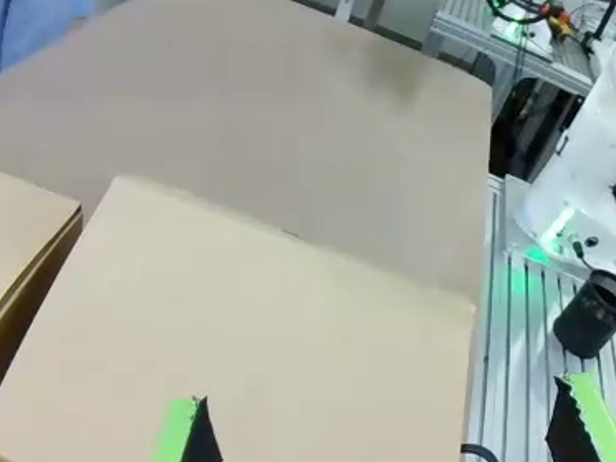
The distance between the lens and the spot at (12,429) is 26.5 centimetres.
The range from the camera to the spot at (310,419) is 32.4 centimetres.
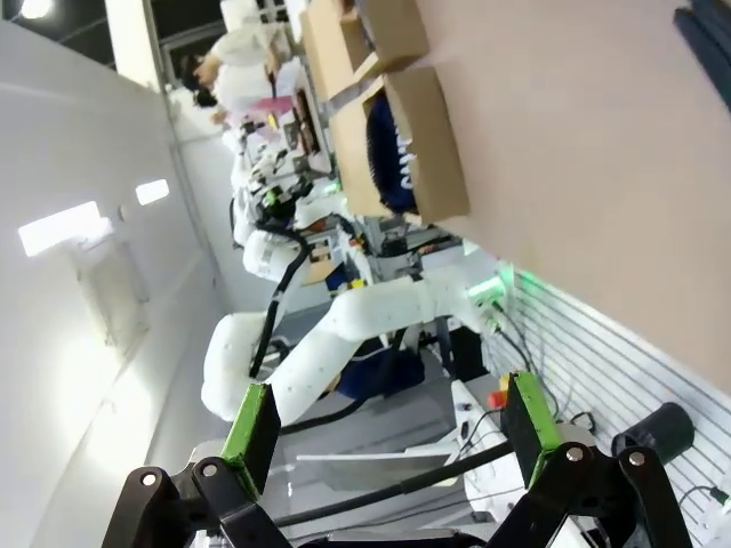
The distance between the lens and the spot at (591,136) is 32.3 centimetres.
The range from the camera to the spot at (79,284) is 225.2 centimetres.
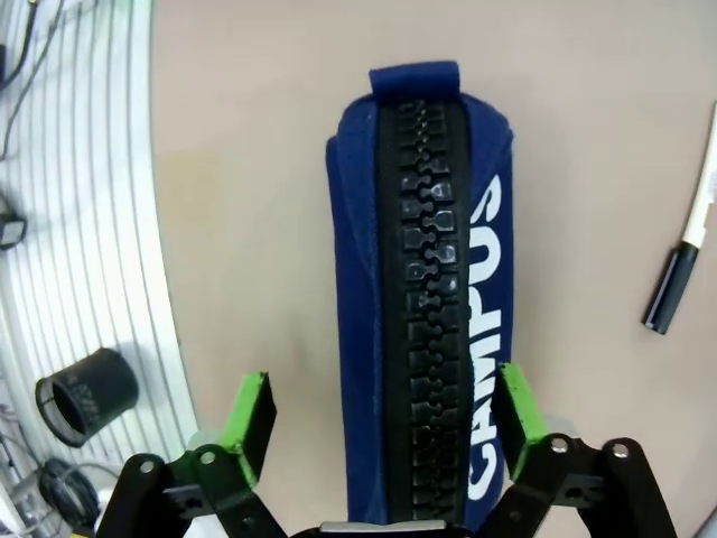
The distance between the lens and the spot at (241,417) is 11.3 centimetres.
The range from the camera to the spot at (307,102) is 18.9 centimetres.
